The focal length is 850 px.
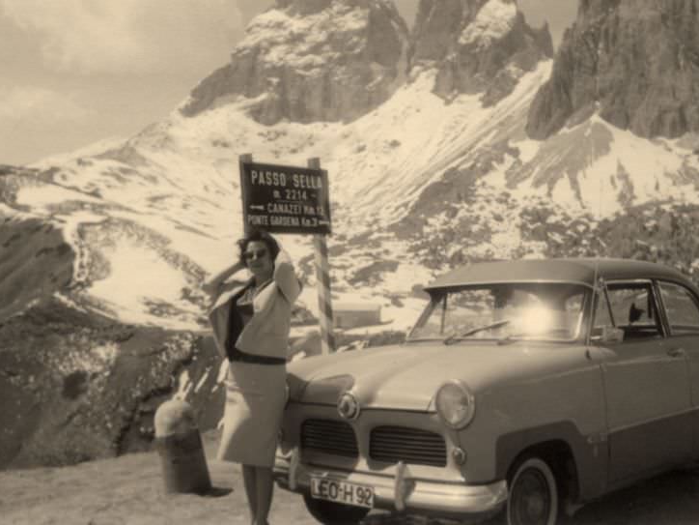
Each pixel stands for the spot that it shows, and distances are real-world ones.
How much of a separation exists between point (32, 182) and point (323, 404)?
2432 inches

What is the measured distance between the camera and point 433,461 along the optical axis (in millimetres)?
4639

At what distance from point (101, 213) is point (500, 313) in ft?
160

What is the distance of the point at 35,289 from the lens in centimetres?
3423

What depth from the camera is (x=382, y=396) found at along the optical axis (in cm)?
482

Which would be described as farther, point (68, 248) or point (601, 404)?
point (68, 248)

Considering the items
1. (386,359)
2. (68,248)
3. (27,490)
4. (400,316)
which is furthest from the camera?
(400,316)

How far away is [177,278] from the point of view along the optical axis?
1560 inches

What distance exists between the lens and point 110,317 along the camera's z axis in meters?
29.2

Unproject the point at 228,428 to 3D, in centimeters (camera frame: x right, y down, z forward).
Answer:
(-74, 102, 521)

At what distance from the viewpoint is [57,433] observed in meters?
13.5

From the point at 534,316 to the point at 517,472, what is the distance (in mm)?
1198

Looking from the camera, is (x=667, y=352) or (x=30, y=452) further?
(x=30, y=452)

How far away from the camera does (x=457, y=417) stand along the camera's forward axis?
4.50 meters

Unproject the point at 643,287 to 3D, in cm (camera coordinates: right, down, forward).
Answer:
(215, 18, 620)

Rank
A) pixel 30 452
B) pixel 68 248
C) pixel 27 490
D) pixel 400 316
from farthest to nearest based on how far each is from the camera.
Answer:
pixel 400 316 > pixel 68 248 > pixel 30 452 > pixel 27 490

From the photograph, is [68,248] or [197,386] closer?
[197,386]

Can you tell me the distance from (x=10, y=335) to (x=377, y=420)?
629 inches

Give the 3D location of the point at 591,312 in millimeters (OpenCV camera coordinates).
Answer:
(1562, 324, 5483)

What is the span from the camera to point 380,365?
525 centimetres

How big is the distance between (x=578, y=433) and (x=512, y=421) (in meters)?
0.61

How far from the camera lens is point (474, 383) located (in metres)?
4.60

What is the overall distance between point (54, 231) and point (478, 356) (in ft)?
122
